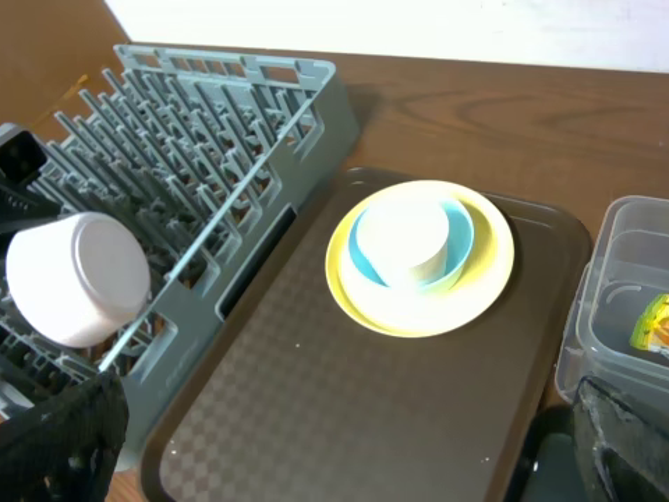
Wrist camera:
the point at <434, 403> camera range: 38 cm
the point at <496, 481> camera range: 33 cm
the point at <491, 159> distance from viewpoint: 51 cm
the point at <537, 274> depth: 41 cm
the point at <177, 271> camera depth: 41 cm
